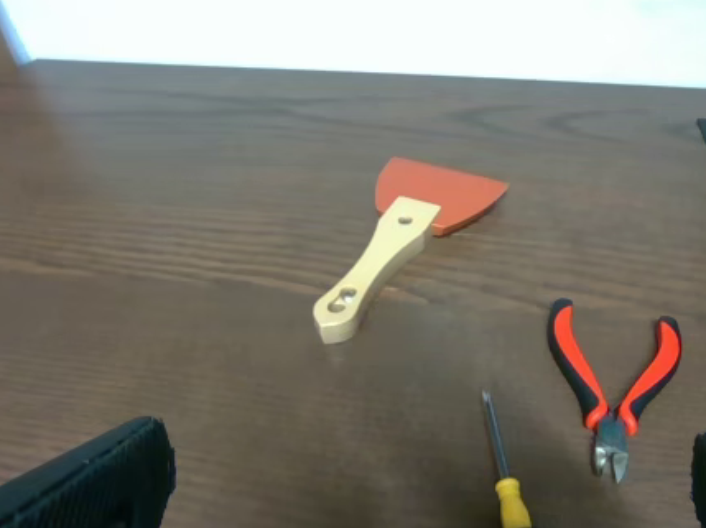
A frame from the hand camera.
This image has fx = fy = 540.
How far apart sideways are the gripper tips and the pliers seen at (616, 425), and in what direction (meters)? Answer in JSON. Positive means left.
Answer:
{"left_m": -0.087}
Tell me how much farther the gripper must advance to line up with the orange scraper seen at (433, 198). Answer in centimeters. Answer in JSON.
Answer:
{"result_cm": 29.7}
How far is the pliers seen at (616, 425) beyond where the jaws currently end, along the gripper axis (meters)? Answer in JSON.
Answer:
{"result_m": 0.123}
